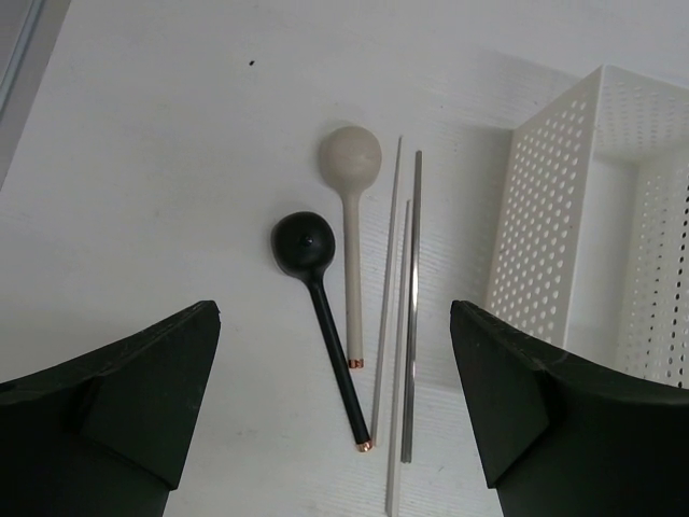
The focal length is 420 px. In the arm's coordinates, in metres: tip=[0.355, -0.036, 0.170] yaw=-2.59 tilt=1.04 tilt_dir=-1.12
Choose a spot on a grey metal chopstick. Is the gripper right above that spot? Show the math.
Grey metal chopstick: pixel (411, 312)
Where the gripper would land: (304, 318)
Error right in the image ≈ 0.080 m
Error up in the image ≈ 0.004 m
Image right, in the arm's axes = (cos(yaw), sin(yaw)) = (cos(-2.59), sin(-2.59)) = (-0.852, -0.524)
Image up, in the arm's axes = (-sin(yaw), cos(yaw)) = (0.524, -0.852)
Move = error right × image right + error up × image up = 0.080 × (-0.852, -0.524) + 0.004 × (0.524, -0.852) = (-0.066, -0.045) m
New position = tip + move = (0.355, -0.036) + (-0.066, -0.045) = (0.289, -0.081) m
Distance to move = √((-0.066)² + (-0.045)²) = 0.080 m
Lined up (within 0.02 m)? 0.080 ≥ 0.02, so no
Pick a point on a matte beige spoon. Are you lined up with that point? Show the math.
Matte beige spoon: pixel (352, 231)
Where the gripper would land: (304, 318)
Error right in the image ≈ 0.035 m
Error up in the image ≈ 0.064 m
Image right, in the arm's axes = (cos(yaw), sin(yaw)) = (cos(-2.59), sin(-2.59)) = (-0.852, -0.524)
Image up, in the arm's axes = (-sin(yaw), cos(yaw)) = (0.524, -0.852)
Move = error right × image right + error up × image up = 0.035 × (-0.852, -0.524) + 0.064 × (0.524, -0.852) = (0.004, -0.073) m
New position = tip + move = (0.355, -0.036) + (0.004, -0.073) = (0.359, -0.109) m
Distance to move = √(0.004² + (-0.073)²) = 0.073 m
Lined up (within 0.02 m)? 0.073 ≥ 0.02, so no
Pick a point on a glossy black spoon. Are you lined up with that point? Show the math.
Glossy black spoon: pixel (324, 321)
Where the gripper would land: (304, 318)
Error right in the image ≈ 0.014 m
Error up in the image ≈ -0.003 m
Image right, in the arm's axes = (cos(yaw), sin(yaw)) = (cos(-2.59), sin(-2.59)) = (-0.852, -0.524)
Image up, in the arm's axes = (-sin(yaw), cos(yaw)) = (0.524, -0.852)
Move = error right × image right + error up × image up = 0.014 × (-0.852, -0.524) + (-0.003) × (0.524, -0.852) = (-0.013, -0.005) m
New position = tip + move = (0.355, -0.036) + (-0.013, -0.005) = (0.342, -0.041) m
Distance to move = √((-0.013)² + (-0.005)²) = 0.014 m
Lined up (within 0.02 m)? 0.014 < 0.02, so yes
